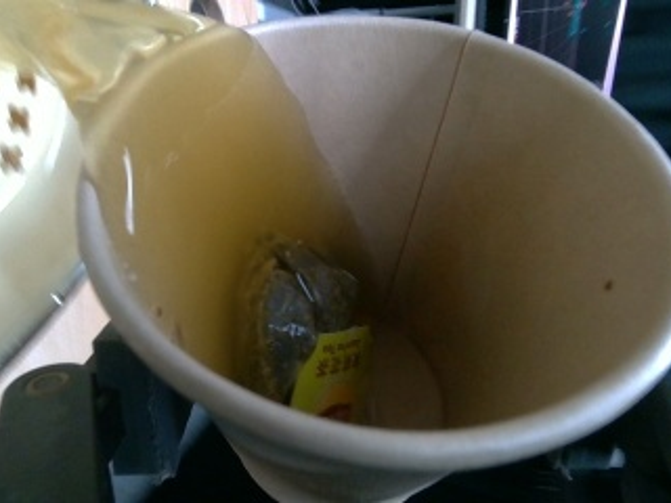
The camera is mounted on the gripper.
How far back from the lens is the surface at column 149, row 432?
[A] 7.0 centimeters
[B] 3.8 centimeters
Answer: A
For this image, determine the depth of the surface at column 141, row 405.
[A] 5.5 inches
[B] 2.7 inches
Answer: B
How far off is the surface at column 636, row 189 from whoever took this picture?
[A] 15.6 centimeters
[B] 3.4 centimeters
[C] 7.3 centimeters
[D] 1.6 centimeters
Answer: C
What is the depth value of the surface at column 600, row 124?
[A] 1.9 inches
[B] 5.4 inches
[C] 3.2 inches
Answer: C
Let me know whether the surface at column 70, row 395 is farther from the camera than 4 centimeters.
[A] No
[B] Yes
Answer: B
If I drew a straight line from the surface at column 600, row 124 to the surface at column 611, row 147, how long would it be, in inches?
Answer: 0.2 inches.
